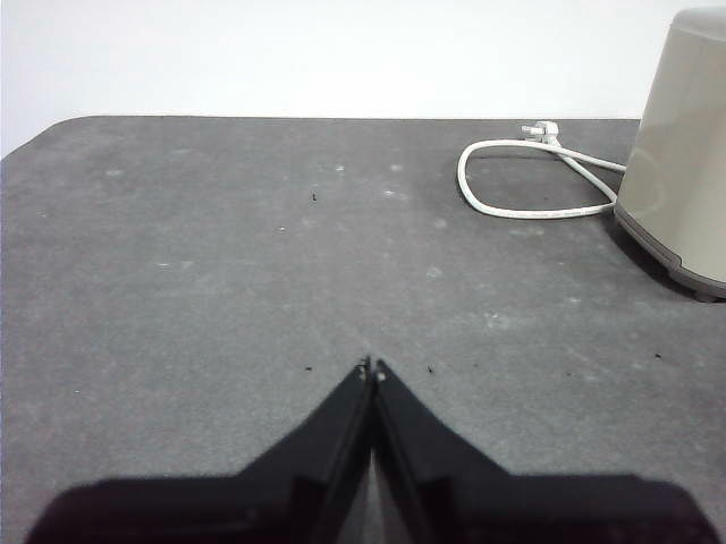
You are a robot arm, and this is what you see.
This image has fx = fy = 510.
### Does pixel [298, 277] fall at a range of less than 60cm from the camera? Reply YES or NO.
YES

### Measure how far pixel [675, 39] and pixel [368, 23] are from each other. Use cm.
approximately 42.2cm

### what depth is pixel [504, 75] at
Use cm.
approximately 74.2cm

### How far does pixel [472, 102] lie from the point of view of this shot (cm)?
approximately 76.1cm

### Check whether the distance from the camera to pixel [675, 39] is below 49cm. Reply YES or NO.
YES

